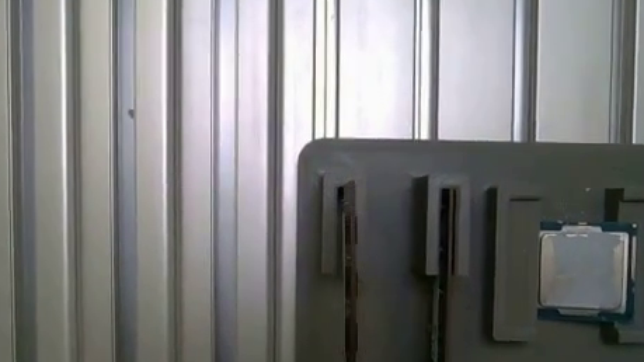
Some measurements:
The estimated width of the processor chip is 33 millimetres.
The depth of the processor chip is 201 millimetres.
